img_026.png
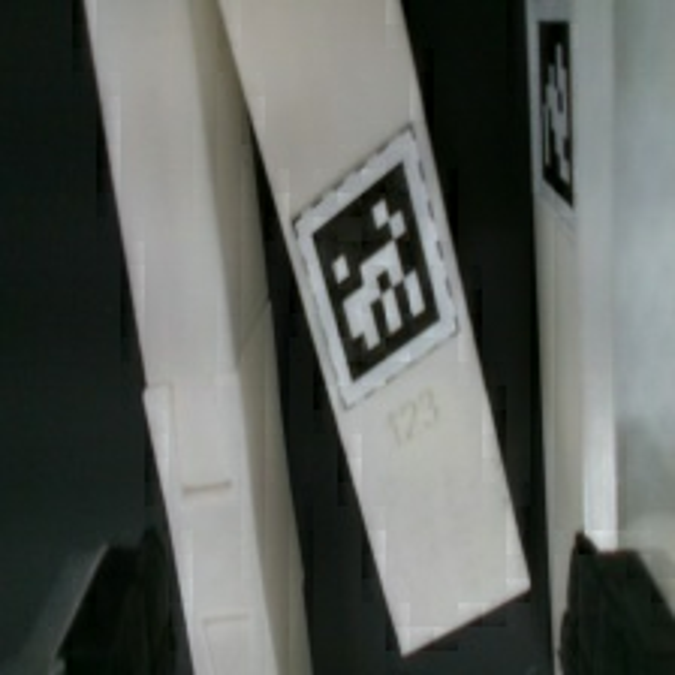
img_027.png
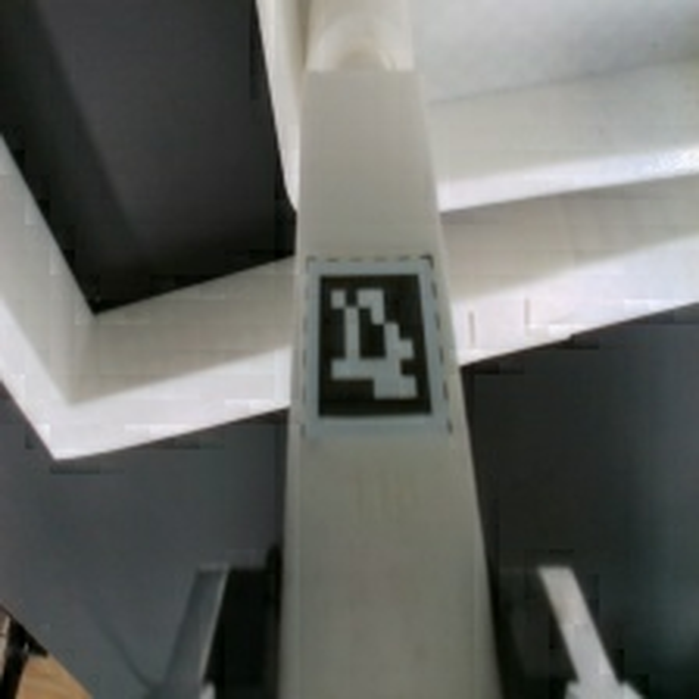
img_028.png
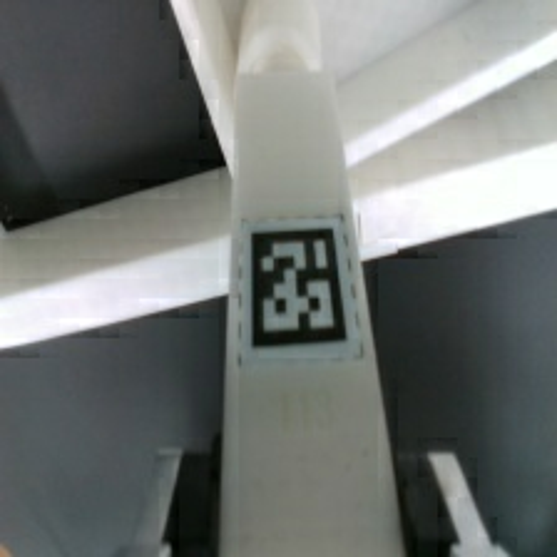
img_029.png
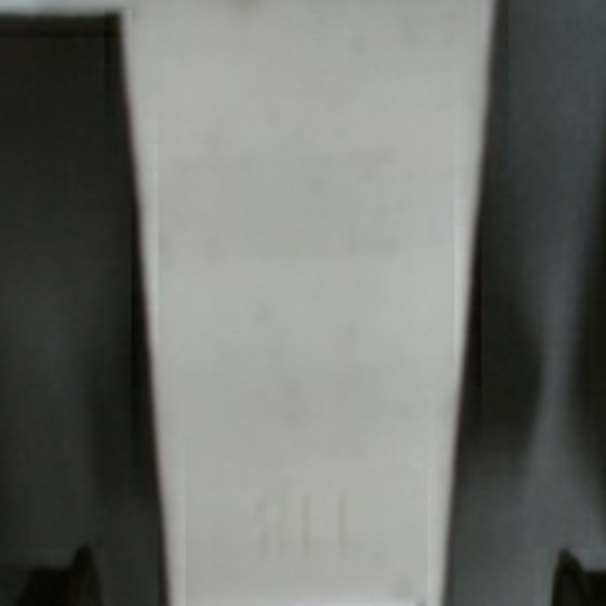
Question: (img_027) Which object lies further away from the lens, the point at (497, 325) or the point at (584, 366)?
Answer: the point at (584, 366)

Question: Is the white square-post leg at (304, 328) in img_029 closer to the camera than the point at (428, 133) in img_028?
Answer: yes

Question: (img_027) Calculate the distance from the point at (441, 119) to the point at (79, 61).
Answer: about 0.126m

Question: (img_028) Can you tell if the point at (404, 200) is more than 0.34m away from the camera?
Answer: no

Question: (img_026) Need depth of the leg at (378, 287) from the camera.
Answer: about 0.096m

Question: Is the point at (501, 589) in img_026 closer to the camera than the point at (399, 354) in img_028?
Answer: yes

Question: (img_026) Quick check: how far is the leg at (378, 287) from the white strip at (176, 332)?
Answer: about 0.043m

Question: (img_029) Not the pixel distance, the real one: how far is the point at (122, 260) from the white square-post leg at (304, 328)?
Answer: about 0.042m

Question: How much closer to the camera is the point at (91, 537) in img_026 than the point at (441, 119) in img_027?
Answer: 0.026m

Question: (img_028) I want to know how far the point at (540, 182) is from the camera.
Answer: about 0.160m

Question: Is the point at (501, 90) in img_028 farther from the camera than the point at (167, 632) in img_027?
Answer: no

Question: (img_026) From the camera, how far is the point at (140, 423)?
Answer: about 0.141m

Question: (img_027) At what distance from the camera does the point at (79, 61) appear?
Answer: about 0.170m

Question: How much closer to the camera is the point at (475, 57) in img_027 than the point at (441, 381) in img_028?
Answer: 0.094m

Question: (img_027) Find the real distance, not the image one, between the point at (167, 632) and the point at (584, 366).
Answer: about 0.302m

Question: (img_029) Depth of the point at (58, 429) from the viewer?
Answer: about 0.089m

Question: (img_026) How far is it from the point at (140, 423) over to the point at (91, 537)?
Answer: about 0.030m

